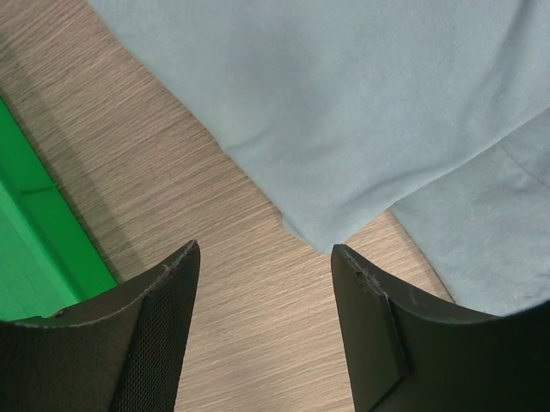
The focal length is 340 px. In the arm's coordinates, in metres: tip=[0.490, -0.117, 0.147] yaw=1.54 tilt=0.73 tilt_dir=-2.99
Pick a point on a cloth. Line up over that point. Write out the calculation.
Cloth: at (346, 103)
Spot straight below the gripper: (294, 205)
Error right in the picture: about 0.039 m
Error up in the picture: about 0.079 m
Picture right, in the arm's axes = (cos(yaw), sin(yaw)) = (cos(1.54), sin(1.54)) = (0.031, 1.000)
Picture up, in the arm's axes = (-sin(yaw), cos(yaw)) = (-1.000, 0.031)
Move = error right * picture right + error up * picture up = 0.039 * (0.031, 1.000) + 0.079 * (-1.000, 0.031) = (-0.078, 0.041) m
Goal = tip + move = (0.490, -0.117) + (-0.078, 0.041) = (0.412, -0.076) m
Length of the move = sqrt((-0.078)^2 + 0.041^2) = 0.088 m
Lined up to begin with (within 0.02 m)? 0.088 >= 0.02, so no
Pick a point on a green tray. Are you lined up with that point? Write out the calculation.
Green tray: at (52, 269)
Spot straight below the gripper: (294, 205)
Error right in the picture: about -0.170 m
Error up in the picture: about -0.042 m
Picture right, in the arm's axes = (cos(yaw), sin(yaw)) = (cos(1.54), sin(1.54)) = (0.031, 1.000)
Picture up, in the arm's axes = (-sin(yaw), cos(yaw)) = (-1.000, 0.031)
Move = error right * picture right + error up * picture up = -0.170 * (0.031, 1.000) + (-0.042) * (-1.000, 0.031) = (0.037, -0.171) m
Goal = tip + move = (0.490, -0.117) + (0.037, -0.171) = (0.527, -0.288) m
Length of the move = sqrt(0.037^2 + (-0.171)^2) = 0.175 m
Lined up (within 0.02 m)? 0.175 >= 0.02, so no
